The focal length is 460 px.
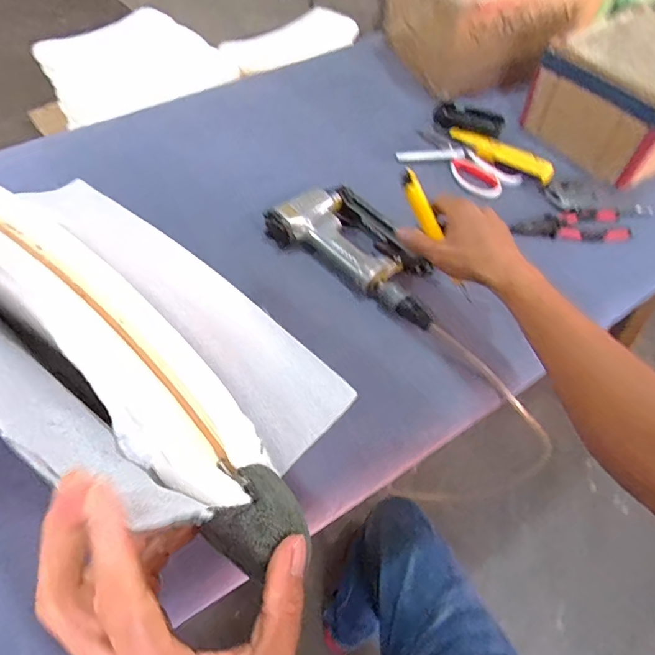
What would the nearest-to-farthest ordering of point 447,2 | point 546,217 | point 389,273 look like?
point 389,273, point 546,217, point 447,2

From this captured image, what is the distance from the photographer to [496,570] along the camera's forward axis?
3.503ft

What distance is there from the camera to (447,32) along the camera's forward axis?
2.415 feet

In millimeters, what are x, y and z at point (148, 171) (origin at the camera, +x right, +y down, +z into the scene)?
(-271, -236, 689)

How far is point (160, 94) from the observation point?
1.484 meters

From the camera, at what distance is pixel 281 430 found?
305 mm

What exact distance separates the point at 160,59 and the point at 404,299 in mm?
1418

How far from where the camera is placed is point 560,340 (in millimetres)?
402

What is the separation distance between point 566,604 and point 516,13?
1193 mm

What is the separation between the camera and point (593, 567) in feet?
3.431

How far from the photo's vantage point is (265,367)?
1.099ft

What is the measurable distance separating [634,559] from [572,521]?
0.447ft

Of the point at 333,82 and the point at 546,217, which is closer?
the point at 546,217

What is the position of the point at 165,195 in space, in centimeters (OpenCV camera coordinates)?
(-23.8, -19.4, 67.2)

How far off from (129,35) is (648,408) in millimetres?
1844

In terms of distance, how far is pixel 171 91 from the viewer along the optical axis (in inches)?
58.10

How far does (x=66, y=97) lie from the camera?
1.536m

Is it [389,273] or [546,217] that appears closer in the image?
[389,273]

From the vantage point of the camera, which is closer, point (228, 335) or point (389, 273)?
point (228, 335)

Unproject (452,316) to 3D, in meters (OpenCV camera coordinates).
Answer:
(0.151, -0.013, 0.552)

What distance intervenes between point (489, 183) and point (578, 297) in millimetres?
402

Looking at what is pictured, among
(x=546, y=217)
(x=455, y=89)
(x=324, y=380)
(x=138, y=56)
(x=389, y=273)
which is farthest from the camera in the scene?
(x=138, y=56)

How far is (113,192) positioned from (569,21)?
2.618ft
